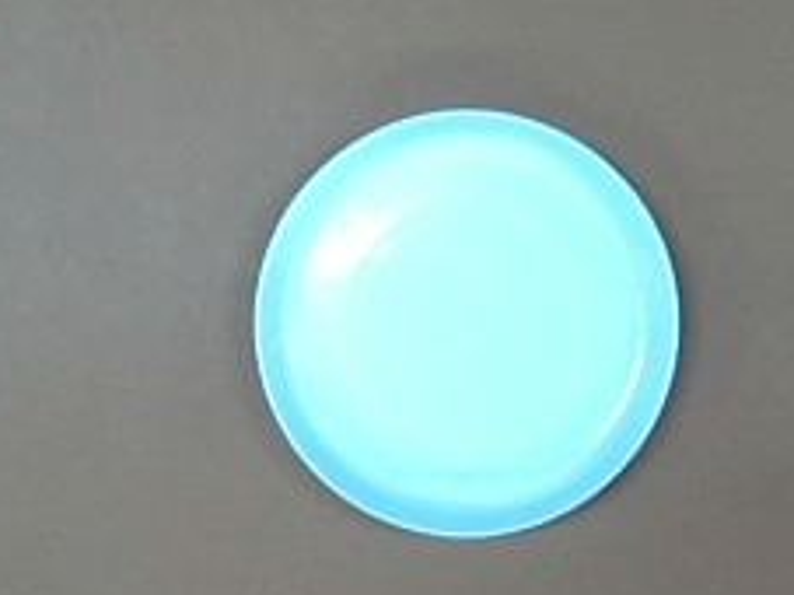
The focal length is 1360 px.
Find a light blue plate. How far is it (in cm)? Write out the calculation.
Position in the image: (470, 281)
Edges: (466, 113), (466, 537)
Size in pixels = 537 − 113 = 424 px
Actual size ≈ 18.5 cm
Distance from the camera = focal length × actual size / size in pixels = 1360 × 18.5 / 424 = 59.3 cm
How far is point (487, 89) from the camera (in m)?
0.599
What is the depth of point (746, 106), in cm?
59.5
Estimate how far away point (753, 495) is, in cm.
61.6
